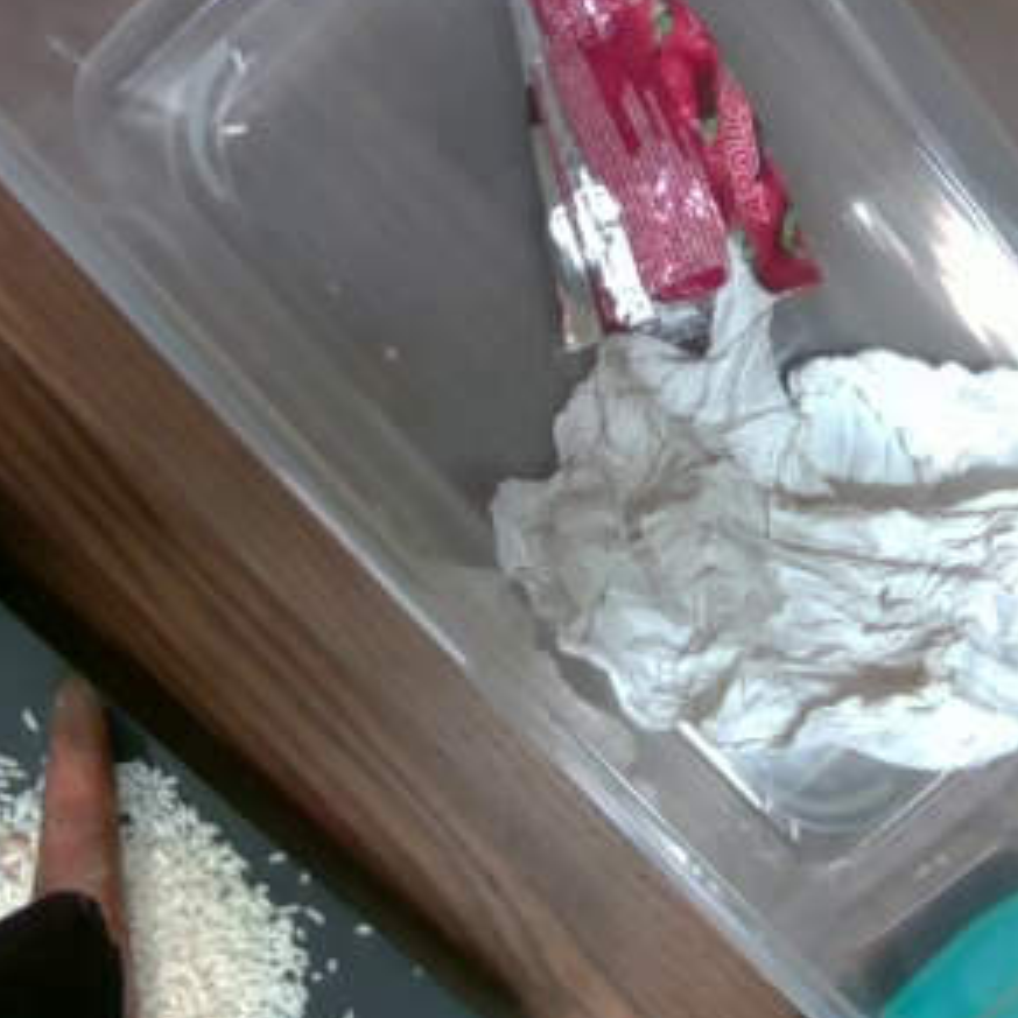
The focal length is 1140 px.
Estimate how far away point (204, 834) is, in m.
0.314
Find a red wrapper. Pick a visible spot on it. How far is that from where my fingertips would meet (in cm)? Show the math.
Where the fingertips would meet: pixel (657, 960), depth ≈ 9.5 cm
Red wrapper: pixel (655, 169), depth ≈ 27.1 cm
Forward = object depth - fingertip depth = 27.1 - 9.5 = 17.6 cm
Right of the fingertips ≈ -0.2 cm
Down from the fingertips ≈ -12.6 cm
Total distance = √(forward² + right² + down²) = √(17.6² + (-0.2)² + (-12.6)²) = 21.6 cm
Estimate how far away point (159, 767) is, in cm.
31.0
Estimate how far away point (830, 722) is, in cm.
29.6
